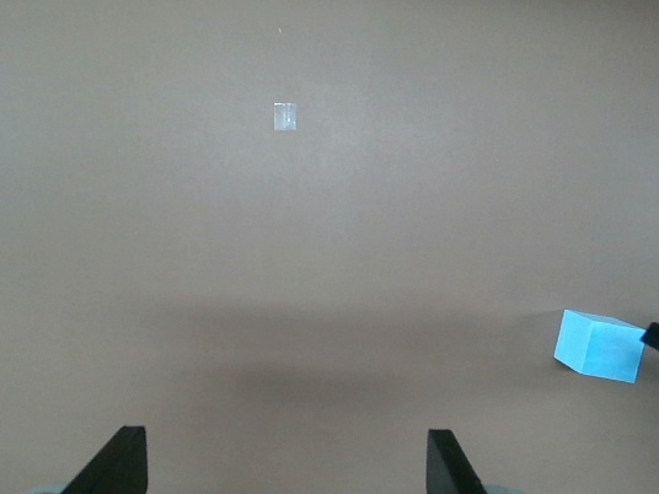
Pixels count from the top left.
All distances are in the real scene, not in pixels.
What's the spatial distance between the spot at [588, 59] and the spot at [299, 155]? 33.7 cm
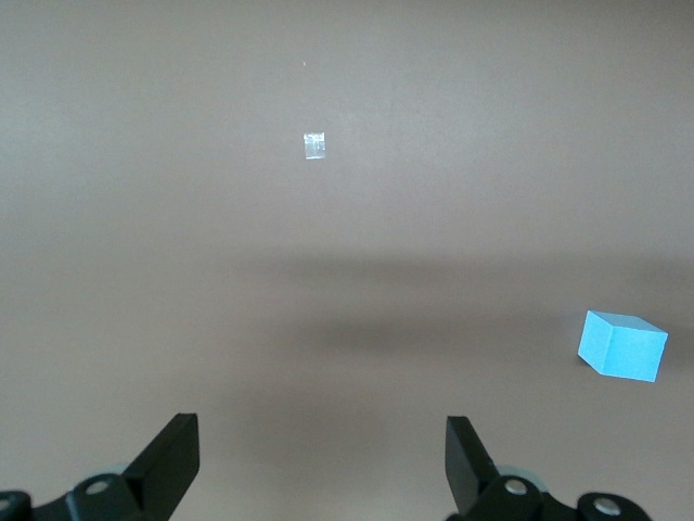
What's the spatial distance between the spot at [638, 429] and the spot at [485, 353]? 23.3 cm
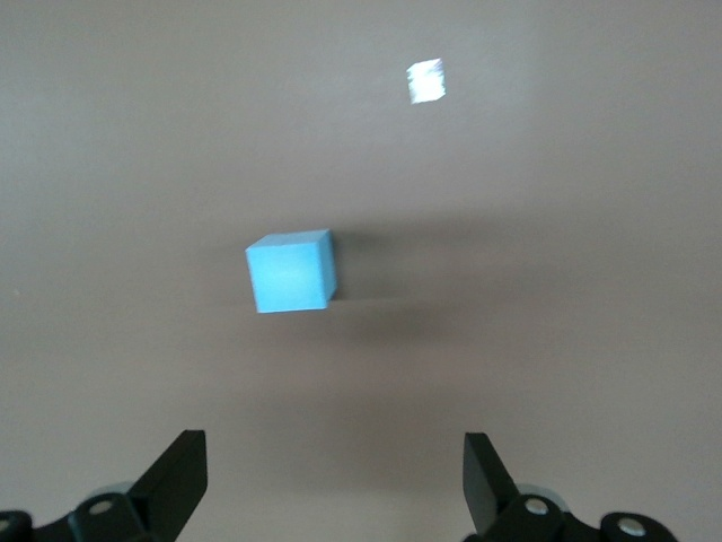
What's the spatial distance between the spot at [311, 470] and the spot at [263, 228]? 29.4 cm
